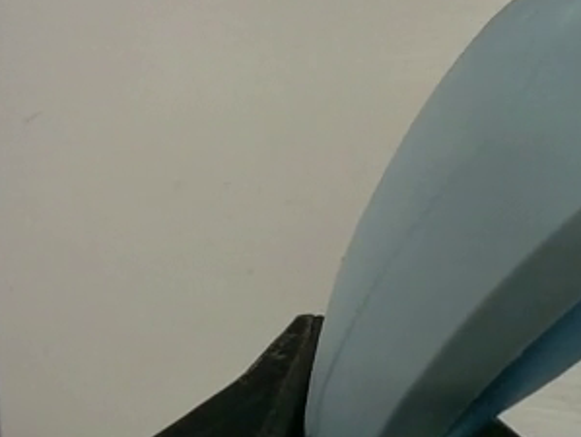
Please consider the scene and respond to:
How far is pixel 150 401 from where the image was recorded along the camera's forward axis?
0.428 metres

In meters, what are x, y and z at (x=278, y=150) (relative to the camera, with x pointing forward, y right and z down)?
(0.367, -0.005, -0.032)

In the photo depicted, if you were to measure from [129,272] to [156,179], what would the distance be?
0.056 metres

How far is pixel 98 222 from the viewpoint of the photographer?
1.440 ft

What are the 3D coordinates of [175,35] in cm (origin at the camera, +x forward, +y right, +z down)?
(39.7, -5.7, -9.2)

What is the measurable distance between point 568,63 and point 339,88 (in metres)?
0.276

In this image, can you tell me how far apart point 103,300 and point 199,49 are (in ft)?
0.499

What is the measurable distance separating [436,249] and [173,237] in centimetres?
33.9

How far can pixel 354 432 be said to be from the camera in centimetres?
8.4

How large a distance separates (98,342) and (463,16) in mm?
274

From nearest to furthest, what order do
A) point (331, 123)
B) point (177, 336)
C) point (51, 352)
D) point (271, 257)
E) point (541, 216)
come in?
point (541, 216)
point (331, 123)
point (271, 257)
point (177, 336)
point (51, 352)

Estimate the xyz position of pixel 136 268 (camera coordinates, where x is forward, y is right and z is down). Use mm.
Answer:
(425, -82, 28)

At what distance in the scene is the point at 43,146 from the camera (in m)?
0.459

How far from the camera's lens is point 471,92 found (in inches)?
3.40

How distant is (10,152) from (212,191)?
0.506 feet

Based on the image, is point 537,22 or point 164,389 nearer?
point 537,22

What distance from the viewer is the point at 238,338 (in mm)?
389

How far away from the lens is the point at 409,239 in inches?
3.23

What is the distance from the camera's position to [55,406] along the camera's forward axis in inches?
18.61

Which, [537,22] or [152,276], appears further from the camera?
[152,276]

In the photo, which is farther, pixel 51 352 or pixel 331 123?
pixel 51 352

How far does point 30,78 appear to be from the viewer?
46.1 centimetres

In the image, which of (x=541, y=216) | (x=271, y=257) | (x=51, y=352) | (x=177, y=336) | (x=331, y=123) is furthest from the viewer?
(x=51, y=352)
